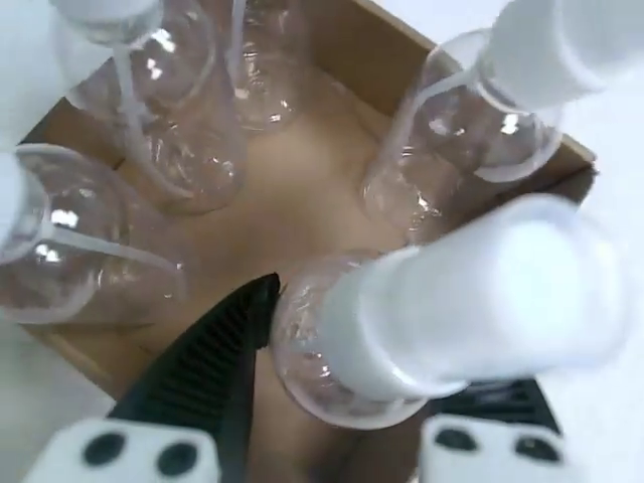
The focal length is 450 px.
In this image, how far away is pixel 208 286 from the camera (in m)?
0.189

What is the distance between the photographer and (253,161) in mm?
203

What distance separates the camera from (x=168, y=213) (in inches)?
7.67

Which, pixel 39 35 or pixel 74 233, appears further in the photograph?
pixel 39 35

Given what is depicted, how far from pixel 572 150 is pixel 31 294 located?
0.539 ft

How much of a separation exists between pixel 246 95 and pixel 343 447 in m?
0.153

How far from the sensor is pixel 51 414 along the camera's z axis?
174 millimetres

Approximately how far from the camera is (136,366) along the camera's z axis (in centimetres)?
15.8

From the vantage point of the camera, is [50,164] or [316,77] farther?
[316,77]

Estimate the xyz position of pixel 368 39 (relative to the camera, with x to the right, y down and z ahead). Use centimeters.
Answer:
(1.4, -7.6, 17.1)

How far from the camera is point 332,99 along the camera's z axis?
0.694 feet

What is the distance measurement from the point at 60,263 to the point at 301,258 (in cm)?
10.6

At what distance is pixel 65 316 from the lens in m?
0.112

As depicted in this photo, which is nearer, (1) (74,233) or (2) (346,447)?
(1) (74,233)

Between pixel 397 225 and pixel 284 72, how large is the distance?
8.4cm

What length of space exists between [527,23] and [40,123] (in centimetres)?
14.4

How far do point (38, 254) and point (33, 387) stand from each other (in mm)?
112

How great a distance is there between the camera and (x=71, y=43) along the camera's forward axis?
9.6 centimetres

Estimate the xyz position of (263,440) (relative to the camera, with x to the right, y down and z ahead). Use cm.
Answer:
(-2.7, 7.7, 17.8)

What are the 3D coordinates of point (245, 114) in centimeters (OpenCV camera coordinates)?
(-3.9, -5.7, 20.4)

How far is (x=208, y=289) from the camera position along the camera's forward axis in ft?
0.620
